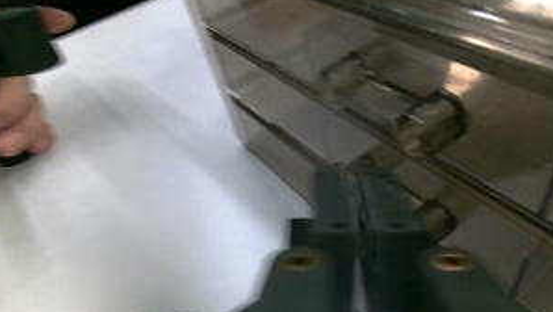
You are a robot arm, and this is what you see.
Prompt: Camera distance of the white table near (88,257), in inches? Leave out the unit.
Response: 7.7

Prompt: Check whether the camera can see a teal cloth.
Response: nope

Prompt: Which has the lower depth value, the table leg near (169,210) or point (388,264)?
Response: table leg not found

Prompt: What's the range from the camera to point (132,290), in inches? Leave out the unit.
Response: 6.9

